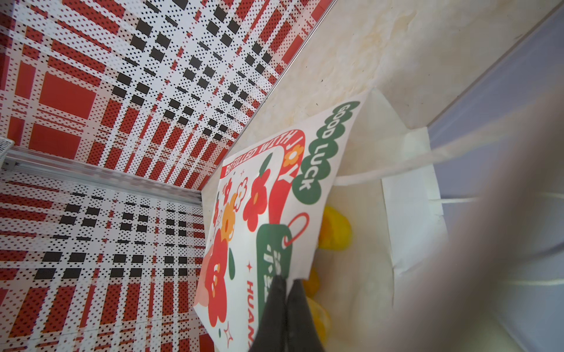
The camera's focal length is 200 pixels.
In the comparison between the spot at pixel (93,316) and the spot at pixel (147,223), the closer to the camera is the spot at pixel (93,316).
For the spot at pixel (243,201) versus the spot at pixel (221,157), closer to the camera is the spot at pixel (243,201).
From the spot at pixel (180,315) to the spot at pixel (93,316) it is 15 cm.
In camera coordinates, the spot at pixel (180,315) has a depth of 45 cm.
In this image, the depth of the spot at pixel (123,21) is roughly 37 cm.
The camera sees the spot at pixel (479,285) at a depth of 17 cm.
